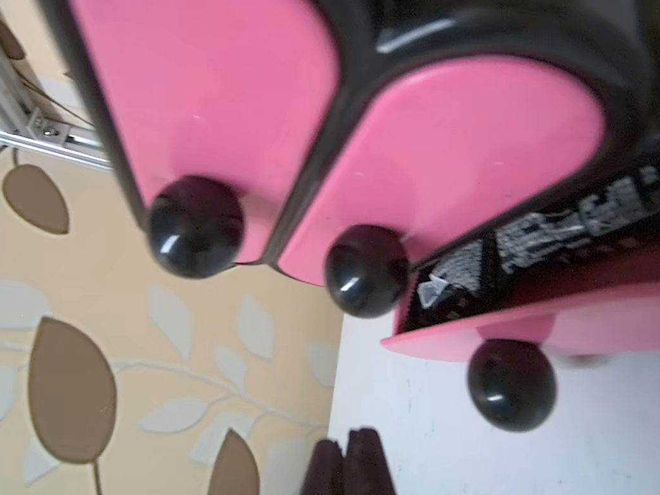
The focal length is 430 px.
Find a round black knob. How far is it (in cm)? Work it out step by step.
Location: (195, 220)
Endpoints: (147, 227), (243, 227)
Size in the image = 243 - 147 = 96 px
True size ≈ 2.7 cm
Distance from the camera = focal length · true size / size in the image = 430 · 2.7 / 96 = 12.1 cm
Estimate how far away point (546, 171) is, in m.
0.099
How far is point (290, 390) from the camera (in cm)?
53.9
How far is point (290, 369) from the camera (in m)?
0.547
